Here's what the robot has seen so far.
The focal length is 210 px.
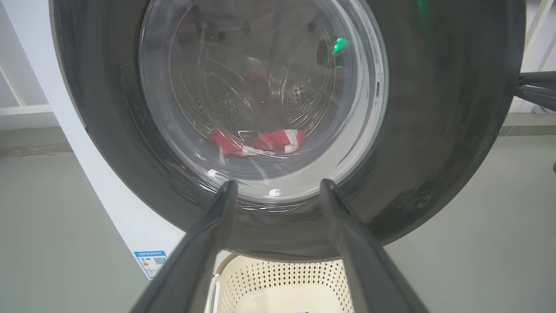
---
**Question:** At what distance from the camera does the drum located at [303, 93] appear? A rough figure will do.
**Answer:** 37 centimetres

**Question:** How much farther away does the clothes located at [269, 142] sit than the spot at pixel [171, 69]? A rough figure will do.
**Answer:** 11 centimetres

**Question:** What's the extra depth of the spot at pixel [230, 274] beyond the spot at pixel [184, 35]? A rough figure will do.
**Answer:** 16 centimetres

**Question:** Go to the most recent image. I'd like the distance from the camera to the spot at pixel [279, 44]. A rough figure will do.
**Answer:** 32 centimetres

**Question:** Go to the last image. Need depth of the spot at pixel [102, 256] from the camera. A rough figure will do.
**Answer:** 61 centimetres

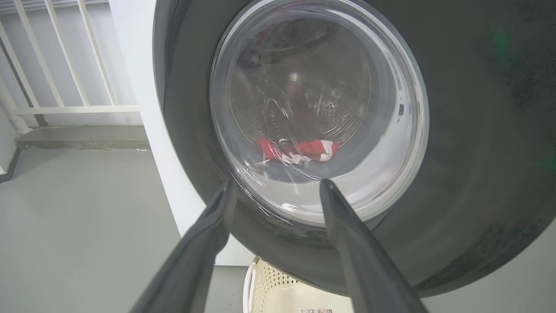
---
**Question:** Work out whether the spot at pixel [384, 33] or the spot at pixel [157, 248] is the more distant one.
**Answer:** the spot at pixel [157, 248]

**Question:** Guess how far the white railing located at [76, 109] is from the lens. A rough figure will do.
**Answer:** 119 centimetres

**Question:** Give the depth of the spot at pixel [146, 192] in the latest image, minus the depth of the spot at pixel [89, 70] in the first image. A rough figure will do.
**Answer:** 71 centimetres

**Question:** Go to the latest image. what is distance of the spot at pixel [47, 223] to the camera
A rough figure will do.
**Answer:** 79 centimetres

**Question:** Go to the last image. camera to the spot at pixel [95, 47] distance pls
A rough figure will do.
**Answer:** 103 centimetres

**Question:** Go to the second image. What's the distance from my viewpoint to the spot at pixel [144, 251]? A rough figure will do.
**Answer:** 68 centimetres

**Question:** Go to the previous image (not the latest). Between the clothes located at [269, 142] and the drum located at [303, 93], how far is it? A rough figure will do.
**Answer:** 11 centimetres

